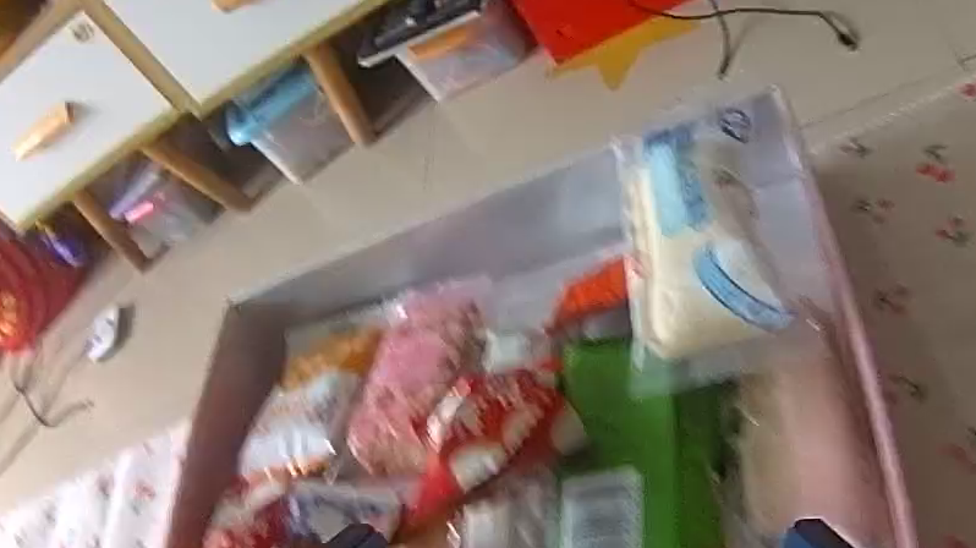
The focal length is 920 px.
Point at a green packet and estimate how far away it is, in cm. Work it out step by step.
Pixel: (631, 516)
Opposite edges: (558, 516), (719, 503)
Size in the image = sqrt((719 - 558)**2 + (516 - 503)**2) = 162 px
Physical size ~ 4.2 cm
Distance = focal length * physical size / size in the image = 920 * 4.2 / 162 = 23.9 cm
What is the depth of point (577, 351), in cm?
27.9
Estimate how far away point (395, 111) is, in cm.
118.9
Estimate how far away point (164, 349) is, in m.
1.149
